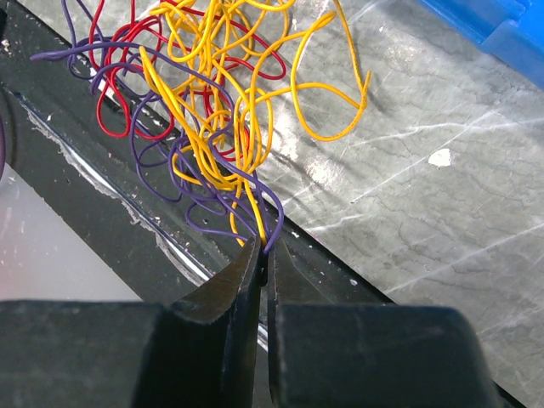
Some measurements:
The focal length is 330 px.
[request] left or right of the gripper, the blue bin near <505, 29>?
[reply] Right, that's it.
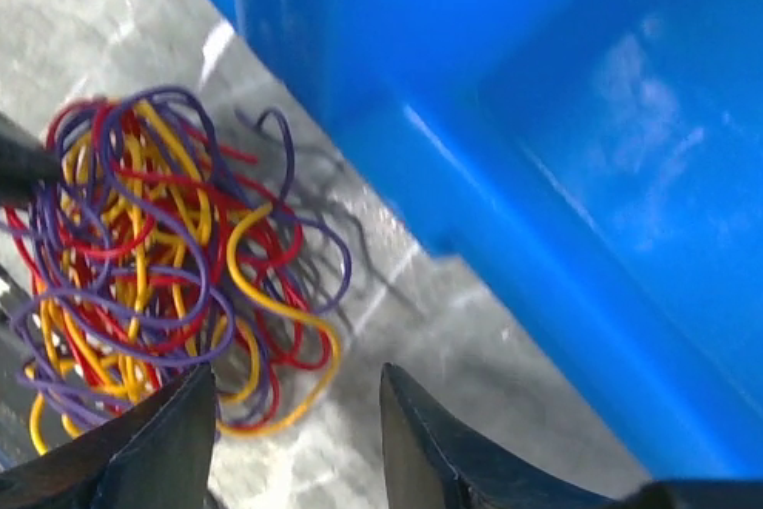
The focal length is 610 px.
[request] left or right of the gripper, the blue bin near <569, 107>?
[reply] Right, that's it.
